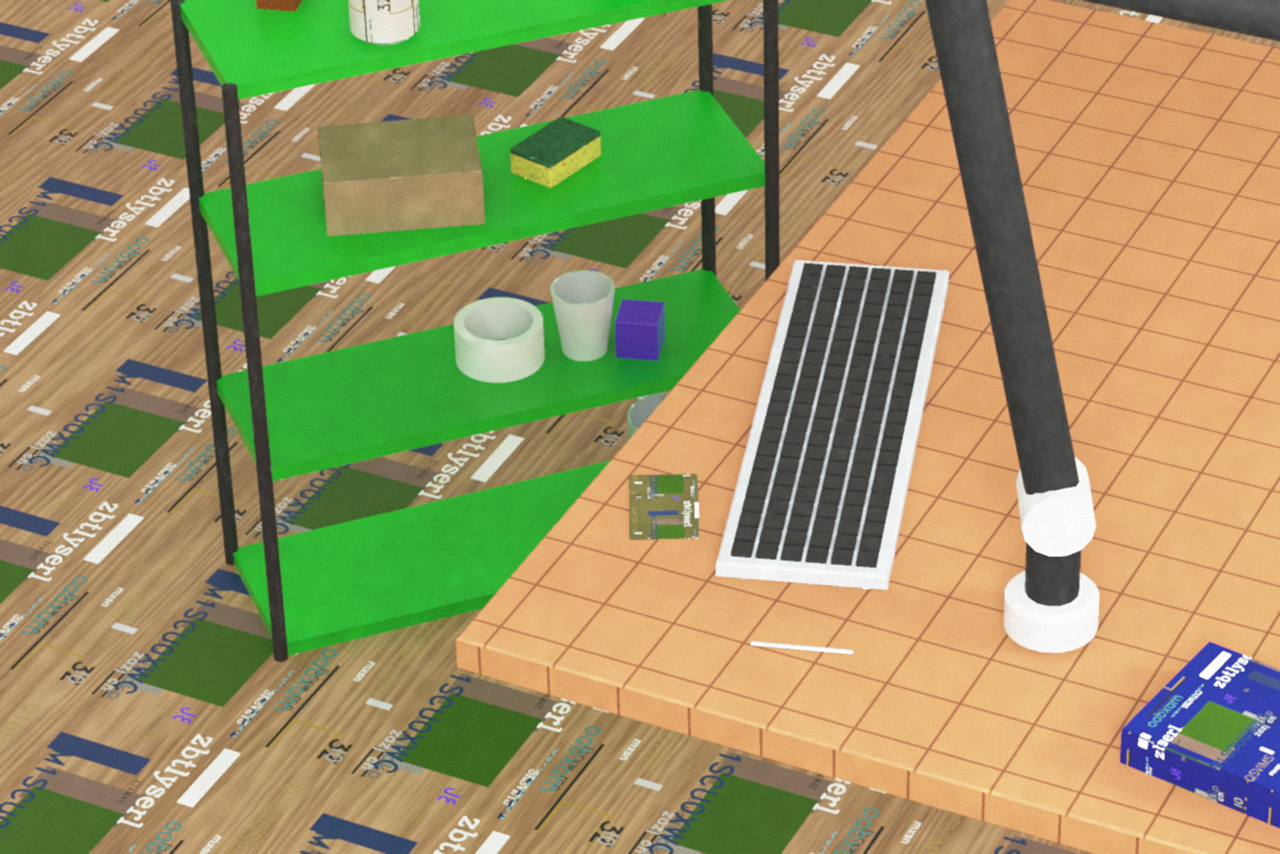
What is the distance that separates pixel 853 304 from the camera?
3423 mm

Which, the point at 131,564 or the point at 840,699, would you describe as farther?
the point at 131,564

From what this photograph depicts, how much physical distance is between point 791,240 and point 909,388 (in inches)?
76.63

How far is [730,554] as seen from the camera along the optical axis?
314.2cm

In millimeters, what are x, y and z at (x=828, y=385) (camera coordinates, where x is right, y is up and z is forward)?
(151, 33, 3326)

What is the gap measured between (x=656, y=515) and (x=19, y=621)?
1.591 meters

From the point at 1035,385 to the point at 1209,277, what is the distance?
581 millimetres

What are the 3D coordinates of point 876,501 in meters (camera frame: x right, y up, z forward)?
(0.181, -0.057, 3.193)

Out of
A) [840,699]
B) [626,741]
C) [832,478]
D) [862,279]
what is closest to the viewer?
[840,699]

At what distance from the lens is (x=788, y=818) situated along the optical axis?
432.0 cm

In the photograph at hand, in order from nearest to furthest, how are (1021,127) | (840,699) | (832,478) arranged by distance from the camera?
(840,699), (832,478), (1021,127)

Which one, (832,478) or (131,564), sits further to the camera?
(131,564)

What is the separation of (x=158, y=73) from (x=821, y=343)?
2.441 m

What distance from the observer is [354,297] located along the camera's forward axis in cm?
516.8

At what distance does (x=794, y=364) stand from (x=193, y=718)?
1332 mm

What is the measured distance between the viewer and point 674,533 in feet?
10.472

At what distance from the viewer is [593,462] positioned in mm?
4861

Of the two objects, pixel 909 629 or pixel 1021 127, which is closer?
pixel 909 629

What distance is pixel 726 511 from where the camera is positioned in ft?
10.550

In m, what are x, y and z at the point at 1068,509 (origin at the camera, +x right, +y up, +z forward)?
(0.307, -0.059, 2.987)

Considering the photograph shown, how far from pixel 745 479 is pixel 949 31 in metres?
0.556

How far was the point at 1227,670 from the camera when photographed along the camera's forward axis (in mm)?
2988

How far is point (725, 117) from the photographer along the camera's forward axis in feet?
14.930
